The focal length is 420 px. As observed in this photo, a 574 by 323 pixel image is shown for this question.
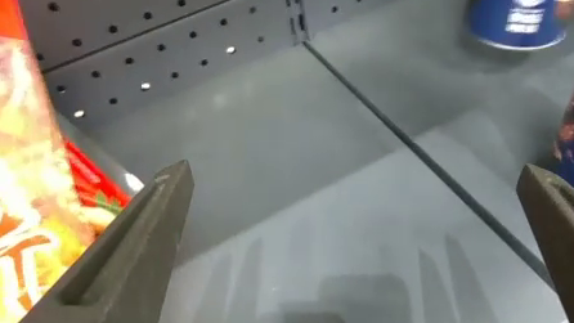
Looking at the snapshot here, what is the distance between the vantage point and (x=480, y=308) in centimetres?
19.1

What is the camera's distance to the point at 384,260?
0.716 ft

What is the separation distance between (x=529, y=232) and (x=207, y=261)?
0.176 m

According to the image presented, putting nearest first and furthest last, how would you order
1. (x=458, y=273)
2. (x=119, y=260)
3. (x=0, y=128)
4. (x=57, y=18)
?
(x=119, y=260) → (x=0, y=128) → (x=458, y=273) → (x=57, y=18)

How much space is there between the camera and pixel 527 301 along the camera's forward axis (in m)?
0.188

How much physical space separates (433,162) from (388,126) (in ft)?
0.140

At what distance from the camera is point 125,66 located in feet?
1.052

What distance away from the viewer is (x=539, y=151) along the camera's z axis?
0.805 feet

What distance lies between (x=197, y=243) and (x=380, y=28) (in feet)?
0.761

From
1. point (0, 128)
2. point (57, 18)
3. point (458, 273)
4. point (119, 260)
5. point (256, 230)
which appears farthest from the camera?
point (57, 18)

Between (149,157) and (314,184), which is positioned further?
(149,157)

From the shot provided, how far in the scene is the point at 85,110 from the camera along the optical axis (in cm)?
32.5

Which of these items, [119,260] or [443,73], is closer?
[119,260]

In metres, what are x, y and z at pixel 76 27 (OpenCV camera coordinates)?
(-0.134, -0.085, 0.293)

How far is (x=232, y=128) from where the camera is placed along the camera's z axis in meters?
0.309

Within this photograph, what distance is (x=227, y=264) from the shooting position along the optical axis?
234 millimetres

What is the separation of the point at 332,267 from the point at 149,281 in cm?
13.8

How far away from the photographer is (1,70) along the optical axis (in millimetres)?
181

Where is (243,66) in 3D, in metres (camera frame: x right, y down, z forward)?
(-0.034, -0.076, 0.355)

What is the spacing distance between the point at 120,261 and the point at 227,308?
5.36 inches

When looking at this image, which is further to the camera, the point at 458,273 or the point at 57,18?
the point at 57,18

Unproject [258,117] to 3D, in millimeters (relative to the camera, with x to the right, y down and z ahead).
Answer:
(-20, -31, 312)

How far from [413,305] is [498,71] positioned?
0.192 meters
